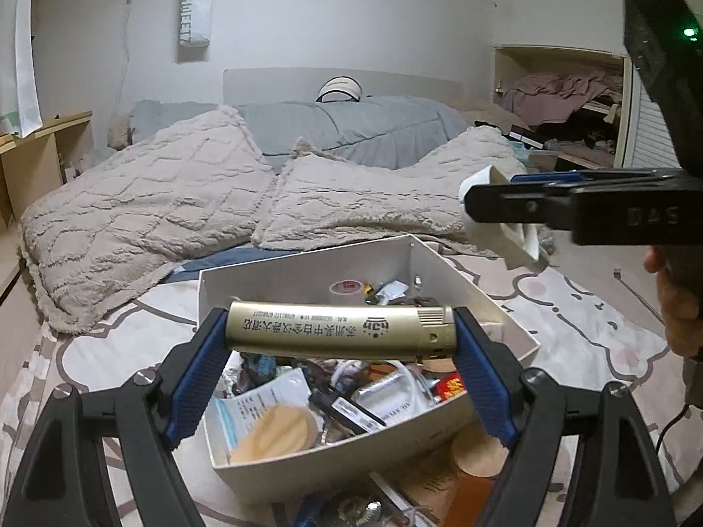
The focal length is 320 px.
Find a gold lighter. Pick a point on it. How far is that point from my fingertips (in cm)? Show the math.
Where the fingertips would meet: at (336, 310), depth ≈ 13.1 cm
Gold lighter: at (327, 331), depth ≈ 10.2 cm
Forward = object depth - fingertip depth = 10.2 - 13.1 = -2.9 cm
Right of the fingertips ≈ -0.3 cm
Down from the fingertips ≈ 0.0 cm
Distance = sqrt(forward^2 + right^2 + down^2) = sqrt((-2.9)^2 + (-0.3)^2 + 0.0^2) = 2.9 cm
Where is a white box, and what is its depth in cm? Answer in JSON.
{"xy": [301, 278], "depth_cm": 42.5}
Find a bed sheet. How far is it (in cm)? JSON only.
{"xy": [591, 345], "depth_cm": 34.9}
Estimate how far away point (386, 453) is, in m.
0.21
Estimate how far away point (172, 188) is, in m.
0.62
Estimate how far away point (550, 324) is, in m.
0.41
